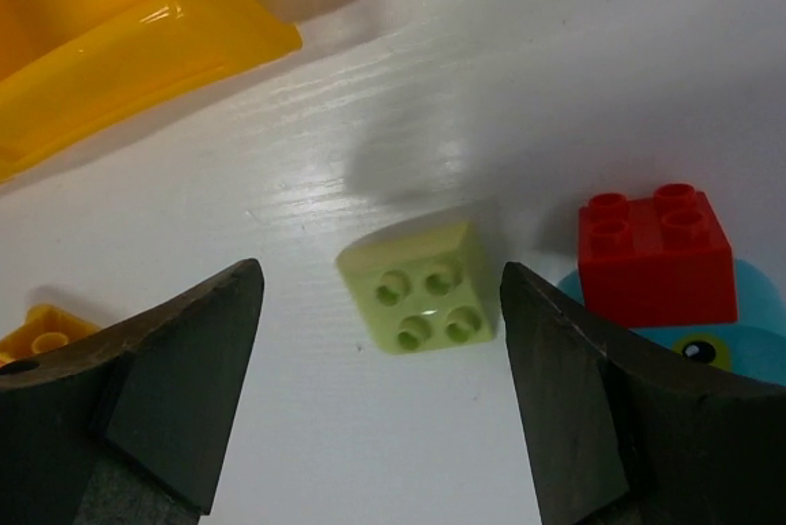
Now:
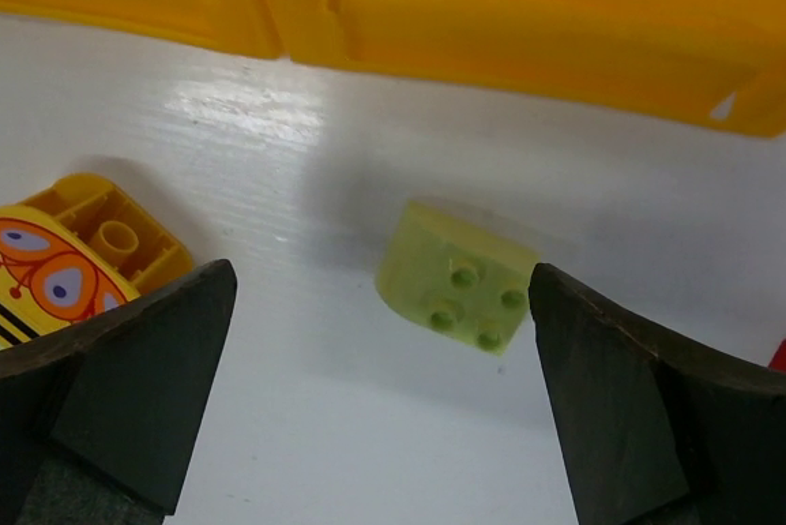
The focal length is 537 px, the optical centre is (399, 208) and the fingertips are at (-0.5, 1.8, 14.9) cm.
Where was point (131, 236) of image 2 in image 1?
[62, 339]
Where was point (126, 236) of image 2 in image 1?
[57, 341]
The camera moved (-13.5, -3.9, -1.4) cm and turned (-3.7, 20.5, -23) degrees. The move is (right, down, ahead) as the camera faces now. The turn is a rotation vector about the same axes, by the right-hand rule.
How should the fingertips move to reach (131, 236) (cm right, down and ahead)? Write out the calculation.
In image 1: (62, 339)
Lens distortion: small
With the camera's turn undone = (62, 339) rotated by (3.7, -20.5, 23) degrees = (-327, 102)
Parallax in x = -327 − 131 = -458 px
Pixels from centre = -327 − 399 = -726 px
Depth = (focal length × move right − pixels from centre × move ahead) ÷ parallax = (537 × (-13.5) − (-726) × (-1.4)) ÷ (-458) = (-7249.5 − 1016.4) ÷ (-458) = -8265.9 ÷ (-458) = 18.0 cm
Right of the camera = (x − centre x) × depth ÷ focal length = (131 − 399) × 18.0 ÷ 537 = -9.0 cm
Down from the camera = (y − centre y) × depth ÷ focal length = (236 − 208) × 18.0 ÷ 537 = 0.9 cm
From the fingertips = (right, down, depth) − fingertips = (-9.0, 0.9, 18.0) − (-0.5, 1.8, 14.9) = (-8.5, -0.9, 3.1) cm
Between the fingers? no
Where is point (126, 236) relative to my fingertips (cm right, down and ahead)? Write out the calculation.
In image 1: (57, 341)
Lens distortion: small
With the camera's turn undone = (57, 341) rotated by (3.7, -20.5, 23) degrees = (-338, 102)
Parallax in x = -338 − 126 = -464 px
Pixels from centre = -338 − 399 = -737 px
Depth = (focal length × move right − pixels from centre × move ahead) ÷ parallax = (537 × (-13.5) − (-737) × (-1.4)) ÷ (-464) = (-7249.5 − 1031.8) ÷ (-464) = -8281.3 ÷ (-464) = 17.8 cm
Right of the camera ≈ -9.2 cm
Down from the camera ≈ 0.9 cm
From the fingertips = (right, down, depth) − fingertips = (-9.2, 0.9, 17.8) − (-0.5, 1.8, 14.9) = (-8.7, -0.9, 2.9) cm
Between the fingers? no
